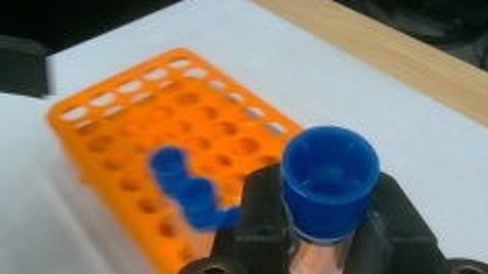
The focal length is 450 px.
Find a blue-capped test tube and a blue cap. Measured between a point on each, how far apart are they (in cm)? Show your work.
Blue-capped test tube: at (329, 181), depth ≈ 7.7 cm
Blue cap: at (169, 156), depth ≈ 18.7 cm
Difference across the image ≈ 5.3 cm
Depth difference = 18.7 - 7.7 = 11.0 cm
Total distance = √(difference across the image² + depth difference²) = √(5.3² + 11.0²) = 12.2 cm
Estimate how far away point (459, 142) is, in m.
0.350
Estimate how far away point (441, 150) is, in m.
0.345
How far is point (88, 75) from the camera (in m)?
0.436
